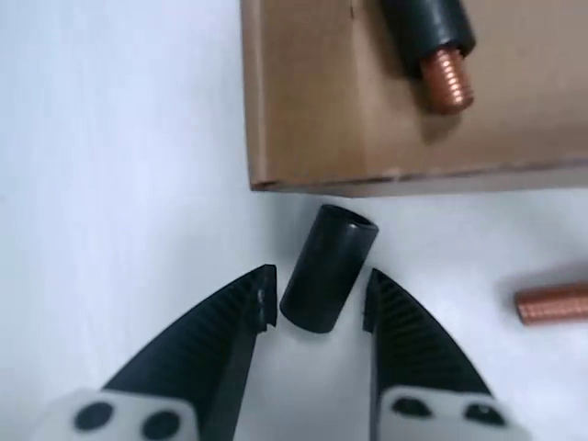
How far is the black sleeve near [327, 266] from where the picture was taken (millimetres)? 115 millimetres.
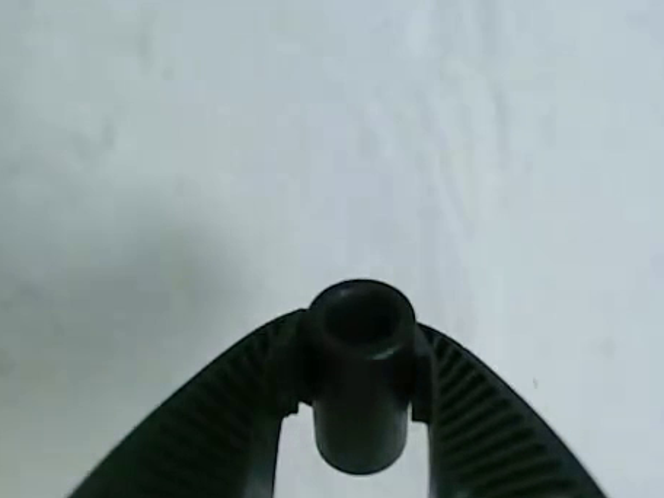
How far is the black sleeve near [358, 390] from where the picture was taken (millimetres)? 124 millimetres.
